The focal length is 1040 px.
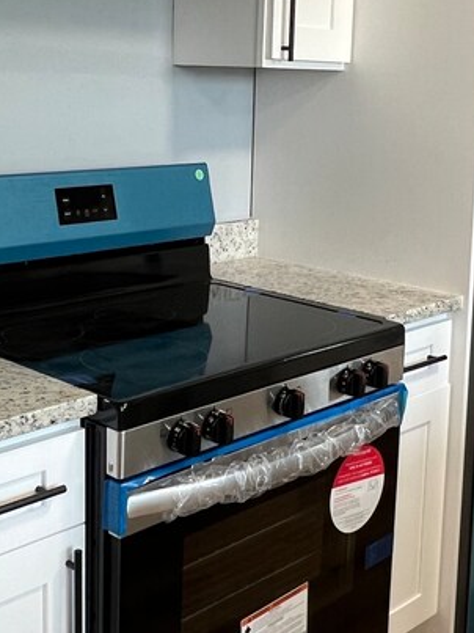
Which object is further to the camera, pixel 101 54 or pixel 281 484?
pixel 101 54

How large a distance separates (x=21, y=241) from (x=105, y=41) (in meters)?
0.59

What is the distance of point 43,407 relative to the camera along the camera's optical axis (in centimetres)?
162

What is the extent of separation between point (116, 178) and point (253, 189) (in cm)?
63

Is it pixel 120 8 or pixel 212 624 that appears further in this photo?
pixel 120 8

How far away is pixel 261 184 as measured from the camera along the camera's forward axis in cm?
288

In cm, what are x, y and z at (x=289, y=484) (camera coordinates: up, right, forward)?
(-31, 10, 199)

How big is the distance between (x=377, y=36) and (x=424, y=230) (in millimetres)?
492

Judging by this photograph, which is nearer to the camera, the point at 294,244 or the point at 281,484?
the point at 281,484

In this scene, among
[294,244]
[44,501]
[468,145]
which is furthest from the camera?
[294,244]

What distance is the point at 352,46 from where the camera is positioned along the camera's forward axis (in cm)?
259

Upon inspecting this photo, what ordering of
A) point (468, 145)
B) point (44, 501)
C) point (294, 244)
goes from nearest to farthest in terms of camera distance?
point (44, 501) < point (468, 145) < point (294, 244)

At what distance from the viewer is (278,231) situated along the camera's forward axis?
2868 mm

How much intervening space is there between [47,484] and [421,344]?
1037mm

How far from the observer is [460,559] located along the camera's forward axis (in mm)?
2650

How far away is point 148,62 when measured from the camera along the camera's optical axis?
2566mm

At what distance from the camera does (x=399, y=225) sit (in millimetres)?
2563

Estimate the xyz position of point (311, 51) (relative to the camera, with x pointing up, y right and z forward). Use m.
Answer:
(0.64, 0.18, 2.49)

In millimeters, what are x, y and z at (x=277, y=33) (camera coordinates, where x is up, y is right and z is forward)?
(664, 94, 2408)

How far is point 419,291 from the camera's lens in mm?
2514

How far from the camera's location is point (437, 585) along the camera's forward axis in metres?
2.65

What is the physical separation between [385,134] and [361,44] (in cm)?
24

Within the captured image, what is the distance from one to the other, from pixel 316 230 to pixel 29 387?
123cm
